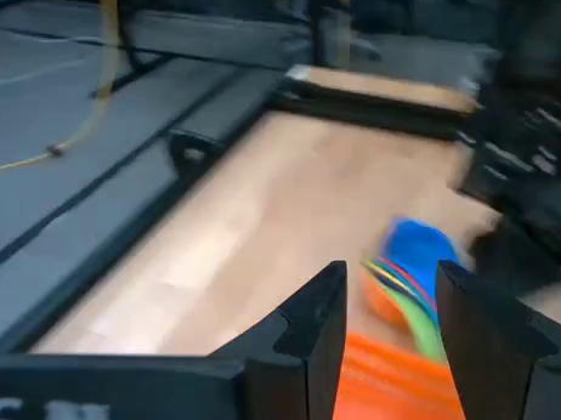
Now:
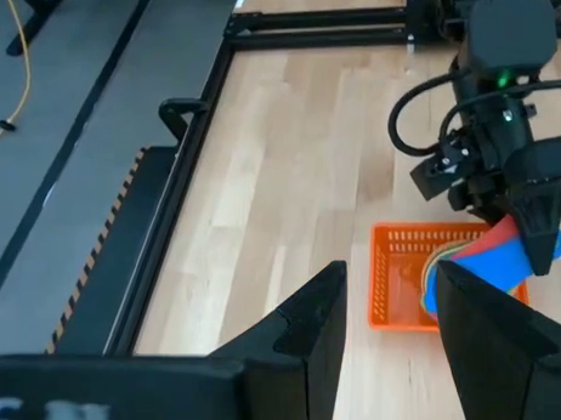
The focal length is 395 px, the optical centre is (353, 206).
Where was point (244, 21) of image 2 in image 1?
[291, 86]
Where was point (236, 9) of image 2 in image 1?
[287, 75]
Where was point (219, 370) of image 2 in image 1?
on the gripper
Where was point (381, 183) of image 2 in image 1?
hidden
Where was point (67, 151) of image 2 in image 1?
[94, 186]
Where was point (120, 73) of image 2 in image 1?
hidden
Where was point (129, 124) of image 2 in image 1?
[162, 178]
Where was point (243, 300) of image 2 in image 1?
hidden
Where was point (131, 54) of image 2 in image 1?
[193, 121]
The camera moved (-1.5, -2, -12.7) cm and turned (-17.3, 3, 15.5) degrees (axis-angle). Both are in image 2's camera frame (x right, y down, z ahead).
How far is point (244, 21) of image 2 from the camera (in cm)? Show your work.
Same point in image 1: (291, 86)
Lens distortion: small
With the camera's turn undone = (291, 86) rotated by (17.3, -3, -15.5) degrees = (206, -34)
Disparity in y = -34 - 21 = -55 px
Pixels from centre = -34 - 206 = -240 px
Depth = (focal length × move down - pixels from centre × move ahead) / disparity = (395 × (-2) - (-240) × (-12.7)) / (-55) = (-790 - 3048) / (-55) = -3838 / (-55) = 69.8 cm
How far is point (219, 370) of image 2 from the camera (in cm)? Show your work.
Same point in image 1: it moves with the camera, so can't triangulate
Depth ≈ 3.5 cm
